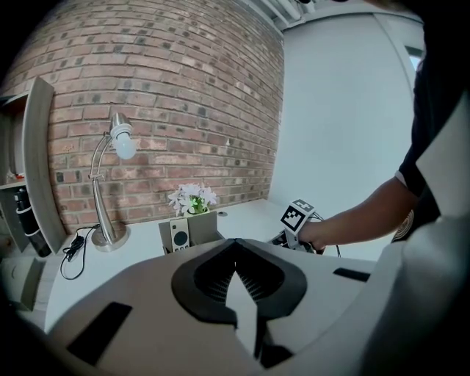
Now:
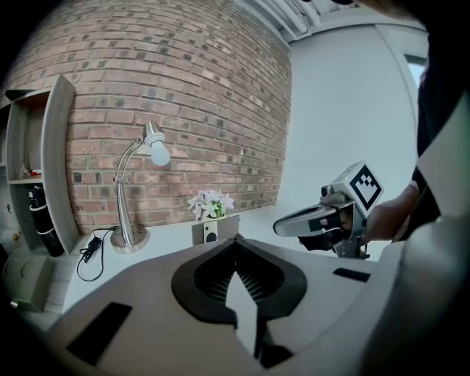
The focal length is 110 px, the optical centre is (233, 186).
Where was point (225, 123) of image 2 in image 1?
[207, 111]
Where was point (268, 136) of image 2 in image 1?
[257, 126]
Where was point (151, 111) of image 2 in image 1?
[127, 103]
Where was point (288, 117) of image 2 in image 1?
[281, 106]
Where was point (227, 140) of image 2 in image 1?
[210, 130]
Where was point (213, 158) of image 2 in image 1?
[195, 149]
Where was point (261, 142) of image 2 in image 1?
[250, 132]
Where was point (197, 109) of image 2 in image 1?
[175, 98]
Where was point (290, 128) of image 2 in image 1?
[282, 118]
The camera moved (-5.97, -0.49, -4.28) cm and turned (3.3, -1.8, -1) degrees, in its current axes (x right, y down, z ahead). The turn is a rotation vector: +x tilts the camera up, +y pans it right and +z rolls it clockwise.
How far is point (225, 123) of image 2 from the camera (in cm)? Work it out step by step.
Same point in image 1: (207, 111)
Lens distortion: too large to triangulate
Estimated depth ≈ 53.8 cm
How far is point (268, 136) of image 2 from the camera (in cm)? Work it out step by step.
Same point in image 1: (257, 126)
Lens distortion: too large to triangulate
Estimated depth ≈ 76.4 cm
